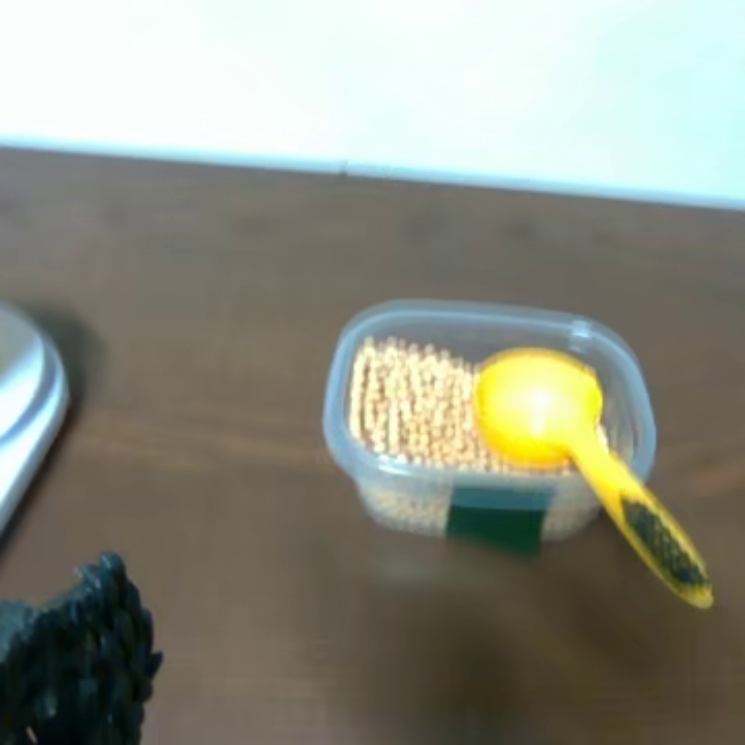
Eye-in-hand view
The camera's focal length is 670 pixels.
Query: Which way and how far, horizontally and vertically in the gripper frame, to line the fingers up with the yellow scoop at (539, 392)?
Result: right 39 mm; down 79 mm
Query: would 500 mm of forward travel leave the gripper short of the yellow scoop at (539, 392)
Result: nope
